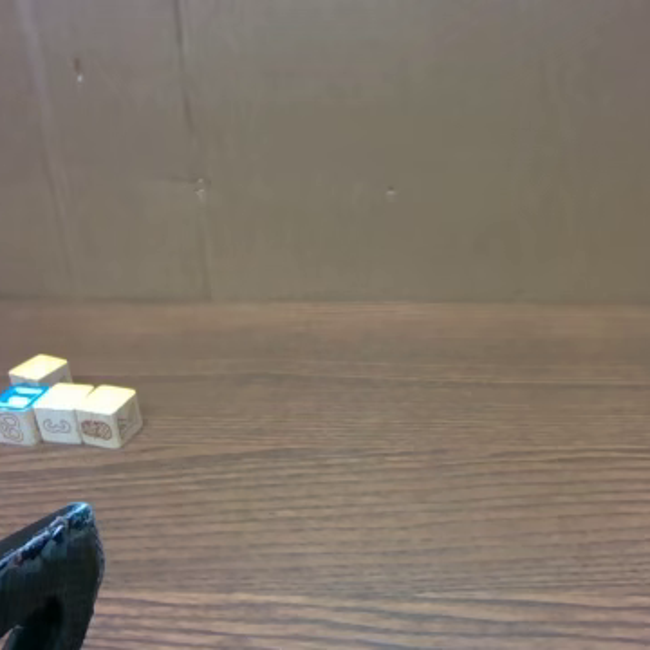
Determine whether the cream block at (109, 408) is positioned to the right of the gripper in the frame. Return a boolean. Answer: False
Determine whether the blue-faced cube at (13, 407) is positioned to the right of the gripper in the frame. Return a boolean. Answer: False
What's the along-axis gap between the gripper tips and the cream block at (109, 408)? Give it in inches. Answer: About 10.3 inches, forward only.
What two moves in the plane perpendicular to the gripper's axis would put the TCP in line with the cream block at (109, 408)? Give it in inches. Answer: Shift 7.3 inches left and 5.8 inches down.
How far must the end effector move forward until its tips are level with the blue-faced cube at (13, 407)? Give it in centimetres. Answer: That'd be 26.4 centimetres.
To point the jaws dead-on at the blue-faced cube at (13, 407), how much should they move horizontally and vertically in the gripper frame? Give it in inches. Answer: It's 9.9 inches left and 5.8 inches down.
